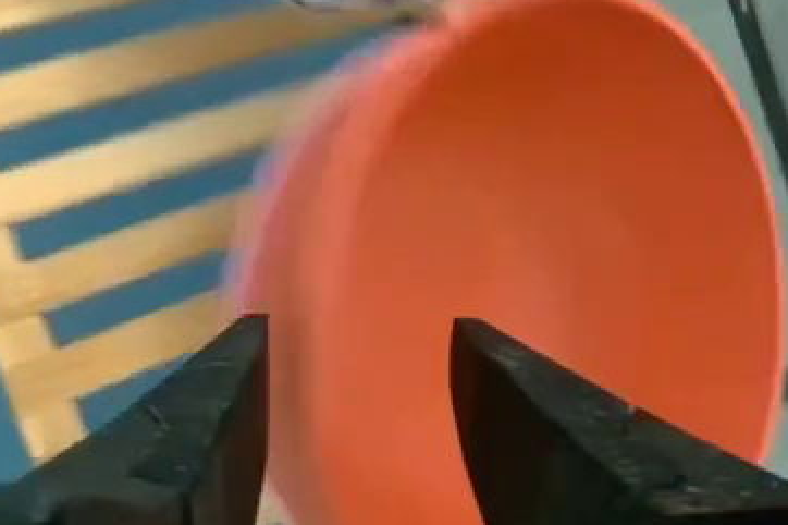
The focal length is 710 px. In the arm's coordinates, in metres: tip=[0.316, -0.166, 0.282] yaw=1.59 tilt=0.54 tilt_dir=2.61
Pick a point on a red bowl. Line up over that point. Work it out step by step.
Red bowl: at (571, 201)
Where the gripper would land: (165, 309)
Gap right in the image: about 0.089 m
Gap up in the image: about 0.033 m
Image right, in the arm's axes = (cos(yaw), sin(yaw)) = (cos(1.59), sin(1.59)) = (-0.019, 1.000)
Image up, in the arm's axes = (-sin(yaw), cos(yaw)) = (-1.000, -0.019)
Move = gap right * image right + gap up * image up = 0.089 * (-0.019, 1.000) + 0.033 * (-1.000, -0.019) = (-0.035, 0.088) m
Goal = tip + move = (0.316, -0.166) + (-0.035, 0.088) = (0.281, -0.078) m
Length of the move = sqrt((-0.035)^2 + 0.088^2) = 0.095 m
Already lined up (within 0.02 m)? 0.095 >= 0.02, so no
